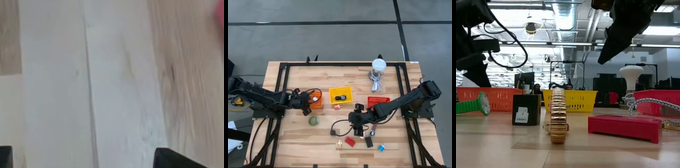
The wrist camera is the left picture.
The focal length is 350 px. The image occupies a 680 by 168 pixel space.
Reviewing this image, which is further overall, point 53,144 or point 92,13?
point 92,13

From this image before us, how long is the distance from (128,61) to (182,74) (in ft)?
0.116

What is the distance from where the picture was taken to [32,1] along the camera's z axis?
0.234m

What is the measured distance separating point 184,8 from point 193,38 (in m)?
0.023

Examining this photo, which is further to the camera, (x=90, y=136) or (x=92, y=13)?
(x=92, y=13)

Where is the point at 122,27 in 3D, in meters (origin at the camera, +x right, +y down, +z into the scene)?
(0.006, -0.038, 0.240)

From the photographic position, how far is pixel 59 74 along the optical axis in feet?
0.732

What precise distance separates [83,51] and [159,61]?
50 mm

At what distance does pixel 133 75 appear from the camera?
0.757ft

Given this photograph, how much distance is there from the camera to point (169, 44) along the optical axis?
9.50 inches

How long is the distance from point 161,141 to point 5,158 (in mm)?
143

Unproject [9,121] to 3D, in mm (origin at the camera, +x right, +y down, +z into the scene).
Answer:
(-64, 23, 209)

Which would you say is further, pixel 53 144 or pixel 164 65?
pixel 164 65

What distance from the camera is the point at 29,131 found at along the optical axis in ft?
0.686

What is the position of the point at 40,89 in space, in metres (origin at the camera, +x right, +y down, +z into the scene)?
(-0.046, 0.004, 0.218)

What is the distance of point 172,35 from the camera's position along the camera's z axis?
243 mm

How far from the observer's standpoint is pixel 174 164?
0.311 ft

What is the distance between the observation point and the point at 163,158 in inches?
4.00

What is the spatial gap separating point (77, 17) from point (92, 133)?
0.079 meters

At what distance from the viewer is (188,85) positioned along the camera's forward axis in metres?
0.235

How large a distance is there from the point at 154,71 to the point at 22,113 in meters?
0.089
